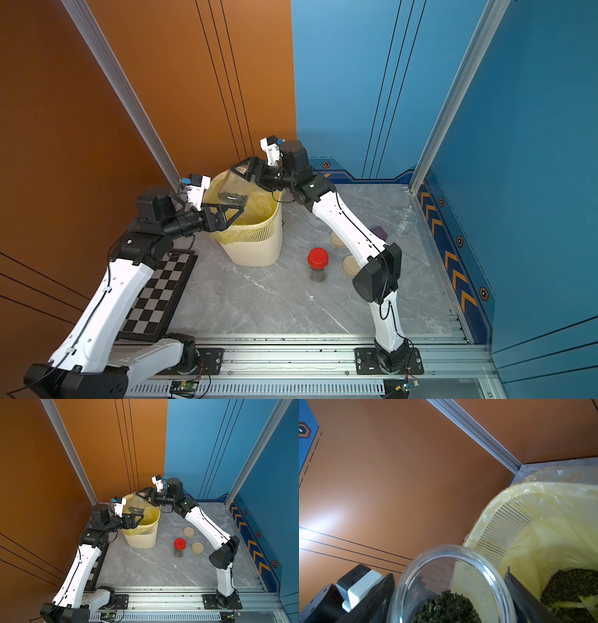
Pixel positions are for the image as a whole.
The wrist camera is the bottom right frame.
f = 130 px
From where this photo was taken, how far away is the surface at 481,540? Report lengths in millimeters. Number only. 262
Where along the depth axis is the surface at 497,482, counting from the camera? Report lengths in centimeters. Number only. 67
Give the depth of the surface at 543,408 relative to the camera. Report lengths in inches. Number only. 14
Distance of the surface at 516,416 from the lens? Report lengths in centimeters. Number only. 42
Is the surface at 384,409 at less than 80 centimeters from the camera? yes
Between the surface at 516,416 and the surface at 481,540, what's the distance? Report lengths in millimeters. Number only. 421
